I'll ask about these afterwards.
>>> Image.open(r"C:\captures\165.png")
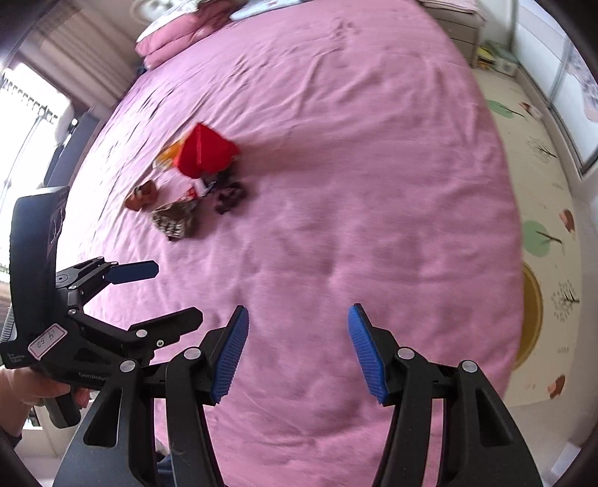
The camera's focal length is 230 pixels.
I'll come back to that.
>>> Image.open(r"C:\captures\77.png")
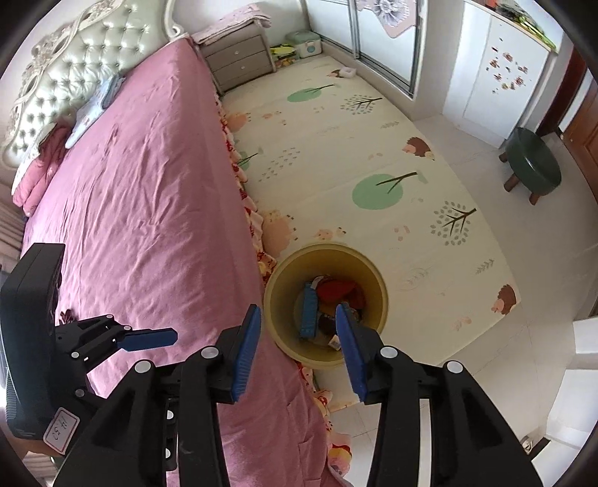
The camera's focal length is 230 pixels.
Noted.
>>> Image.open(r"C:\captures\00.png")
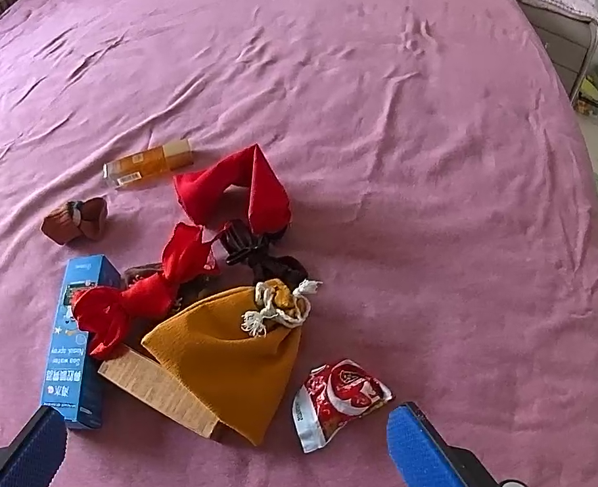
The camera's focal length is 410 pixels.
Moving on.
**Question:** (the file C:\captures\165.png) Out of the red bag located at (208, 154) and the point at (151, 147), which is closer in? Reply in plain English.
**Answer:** That would be the red bag located at (208, 154).

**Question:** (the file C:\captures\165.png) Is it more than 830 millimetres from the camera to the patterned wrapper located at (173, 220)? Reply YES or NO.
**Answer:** NO.

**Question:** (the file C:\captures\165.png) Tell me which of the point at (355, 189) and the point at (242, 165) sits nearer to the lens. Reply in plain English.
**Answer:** Pretty sure it's the point at (355, 189).

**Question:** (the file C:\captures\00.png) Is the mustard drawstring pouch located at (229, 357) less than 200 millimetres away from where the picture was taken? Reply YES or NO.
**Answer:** NO.

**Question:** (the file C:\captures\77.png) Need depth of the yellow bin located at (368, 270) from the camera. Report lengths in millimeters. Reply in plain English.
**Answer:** Depth: 527 millimetres.

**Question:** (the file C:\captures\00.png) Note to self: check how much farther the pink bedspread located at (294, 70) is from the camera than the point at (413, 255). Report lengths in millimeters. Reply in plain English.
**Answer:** Estimated 206 millimetres.

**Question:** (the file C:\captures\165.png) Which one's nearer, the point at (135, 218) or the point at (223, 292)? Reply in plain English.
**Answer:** The nearer one is the point at (223, 292).

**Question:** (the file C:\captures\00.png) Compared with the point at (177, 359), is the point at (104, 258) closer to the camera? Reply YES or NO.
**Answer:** NO.

